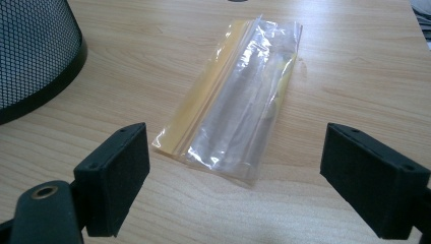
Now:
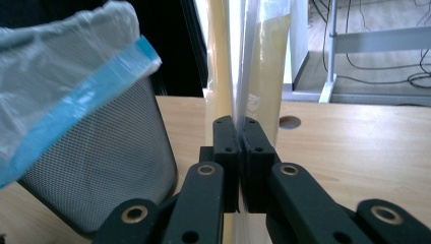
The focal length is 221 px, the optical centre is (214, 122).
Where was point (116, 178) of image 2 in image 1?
out of view
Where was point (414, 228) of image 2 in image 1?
on the gripper
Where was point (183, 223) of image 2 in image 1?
on the gripper
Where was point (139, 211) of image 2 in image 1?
on the gripper
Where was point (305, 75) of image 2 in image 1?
out of view
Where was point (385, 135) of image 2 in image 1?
[345, 11]
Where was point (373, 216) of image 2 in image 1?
on the gripper
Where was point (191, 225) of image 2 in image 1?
on the gripper
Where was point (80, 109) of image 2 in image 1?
out of view
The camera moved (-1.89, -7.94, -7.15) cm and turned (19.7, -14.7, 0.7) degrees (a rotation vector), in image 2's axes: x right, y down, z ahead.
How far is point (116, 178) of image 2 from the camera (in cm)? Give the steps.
Match in image 1: out of view, so can't triangulate
Depth by eye ~ 27.5 cm
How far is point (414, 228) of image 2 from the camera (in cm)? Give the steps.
Match in image 1: it moves with the camera, so can't triangulate
Depth by eye ~ 5.2 cm
